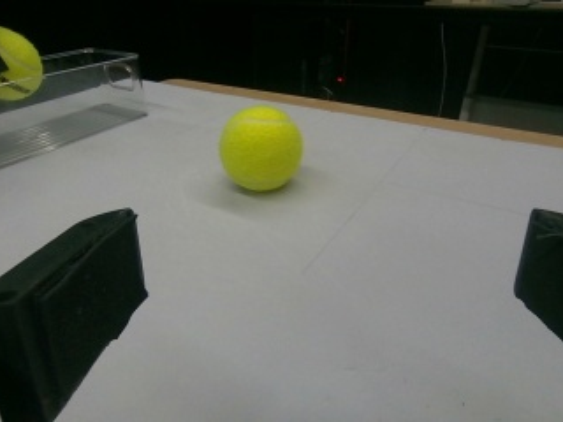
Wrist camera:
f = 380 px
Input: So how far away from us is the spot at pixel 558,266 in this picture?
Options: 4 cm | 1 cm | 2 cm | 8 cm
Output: 8 cm
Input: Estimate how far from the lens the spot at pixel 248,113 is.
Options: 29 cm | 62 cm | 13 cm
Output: 29 cm
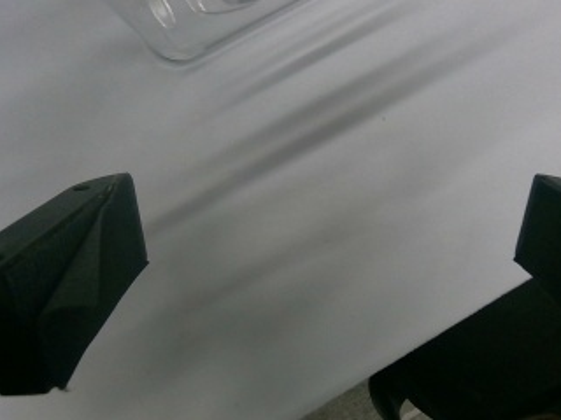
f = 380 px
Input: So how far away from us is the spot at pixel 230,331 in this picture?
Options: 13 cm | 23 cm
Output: 13 cm
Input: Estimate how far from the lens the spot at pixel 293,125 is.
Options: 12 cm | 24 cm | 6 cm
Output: 12 cm
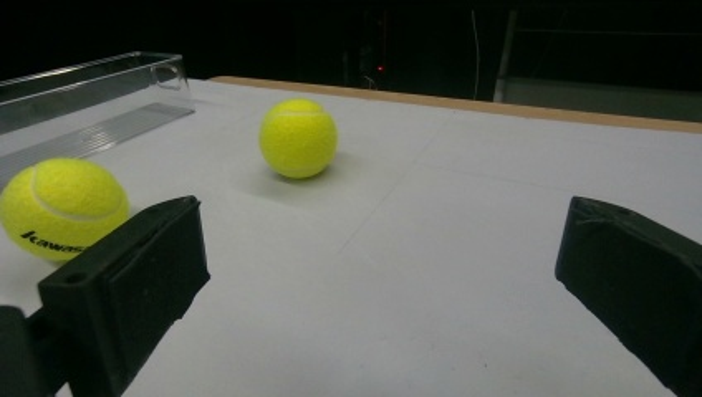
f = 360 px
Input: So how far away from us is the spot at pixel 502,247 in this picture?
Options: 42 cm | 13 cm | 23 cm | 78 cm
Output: 23 cm
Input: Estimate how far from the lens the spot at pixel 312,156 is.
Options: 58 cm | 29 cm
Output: 29 cm
